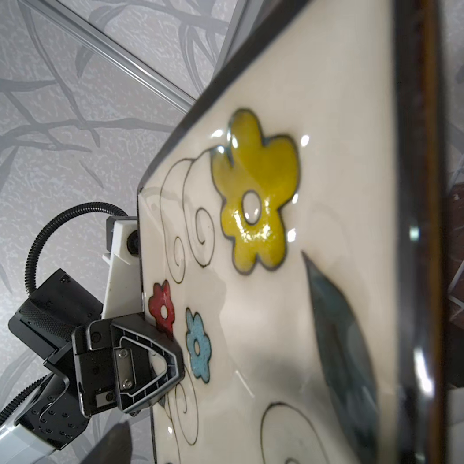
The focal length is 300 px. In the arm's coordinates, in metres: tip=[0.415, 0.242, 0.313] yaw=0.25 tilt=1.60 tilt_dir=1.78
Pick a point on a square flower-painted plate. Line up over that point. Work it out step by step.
Square flower-painted plate: pixel (290, 230)
Going straight down, the gripper lands at: (265, 454)
Offset right in the image ≈ 0.061 m
Offset up in the image ≈ 0.006 m
Image right, in the arm's axes = (cos(yaw), sin(yaw)) = (cos(0.25), sin(0.25)) = (0.969, 0.247)
Image up, in the arm's axes = (-sin(yaw), cos(yaw)) = (-0.247, 0.969)
Move = offset right × image right + offset up × image up = 0.061 × (0.969, 0.247) + 0.006 × (-0.247, 0.969) = (0.058, 0.021) m
New position = tip + move = (0.415, 0.242) + (0.058, 0.021) = (0.473, 0.263) m
Distance to move = √(0.058² + 0.021²) = 0.062 m
Lined up before moving (within 0.02 m)? 0.062 ≥ 0.02, so no
